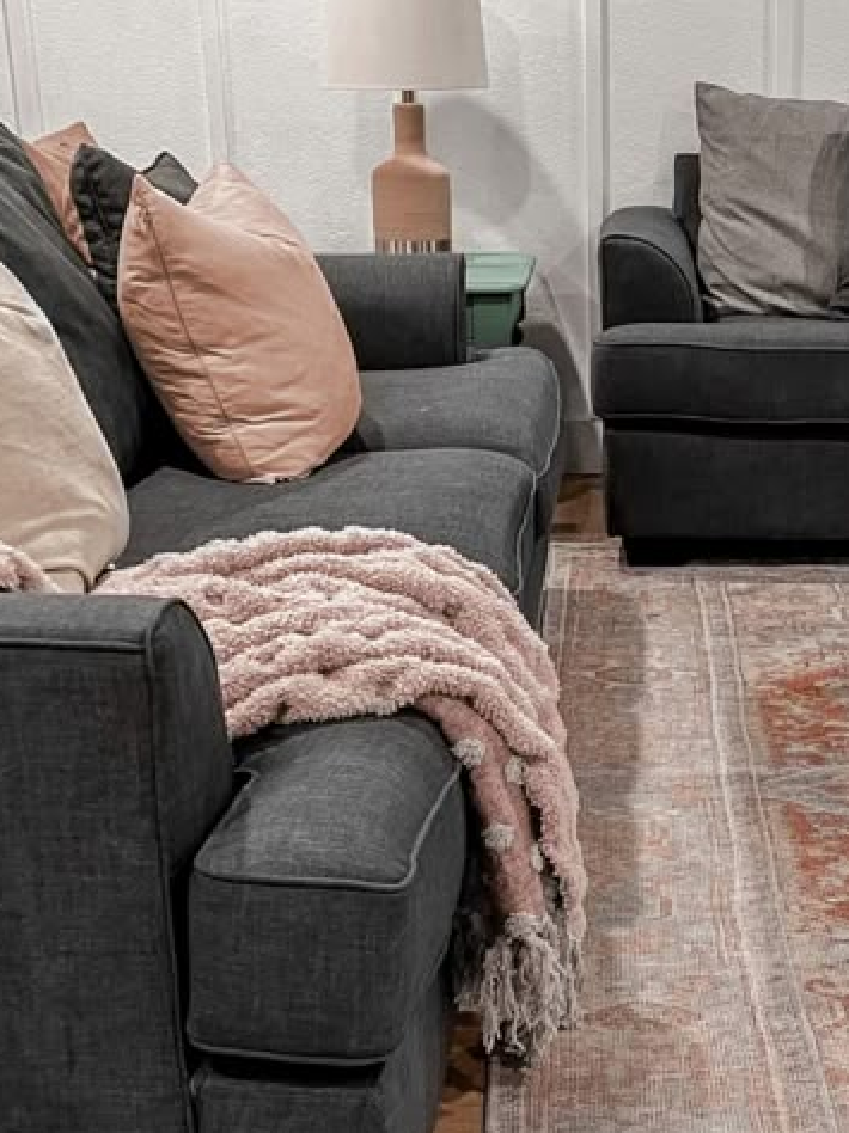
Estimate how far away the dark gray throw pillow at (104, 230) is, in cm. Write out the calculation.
Opposite edges: (112, 153), (113, 302)
True span ≈ 23.6 cm
Span in pixels = √((113 - 112)² + (302 - 153)²) = 149 px
Focal length ≈ 2100 px
Distance from the camera = focal length × true span / span in pixels = 2100 × 23.6 / 149 = 332.6 cm
